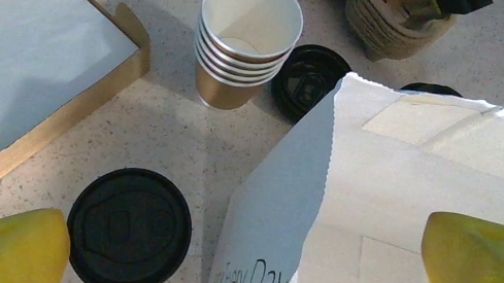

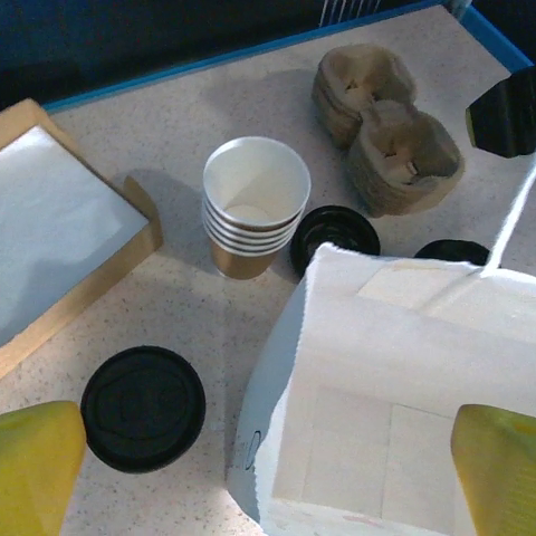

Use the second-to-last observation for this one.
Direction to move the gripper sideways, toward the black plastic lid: left.
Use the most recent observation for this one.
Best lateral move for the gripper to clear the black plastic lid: right.
